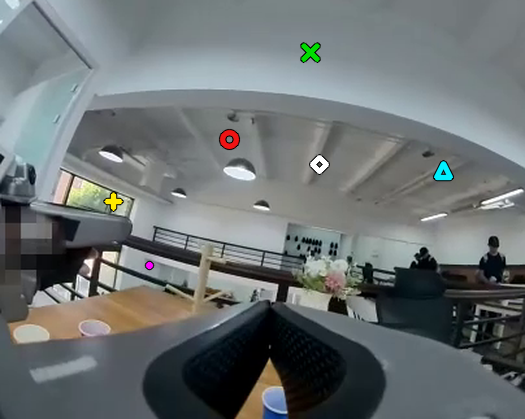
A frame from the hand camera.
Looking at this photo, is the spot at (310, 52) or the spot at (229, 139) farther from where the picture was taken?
The spot at (229, 139).

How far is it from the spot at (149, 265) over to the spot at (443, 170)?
Approx. 9.79 m.

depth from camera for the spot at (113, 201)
Approx. 5.60 m.

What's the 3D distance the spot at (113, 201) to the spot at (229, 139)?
Approx. 4.42 m.

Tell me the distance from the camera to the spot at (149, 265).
Approx. 7.08 m.

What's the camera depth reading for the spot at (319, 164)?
Approx. 5.20 m.

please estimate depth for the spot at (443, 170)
Approx. 3.35 m.

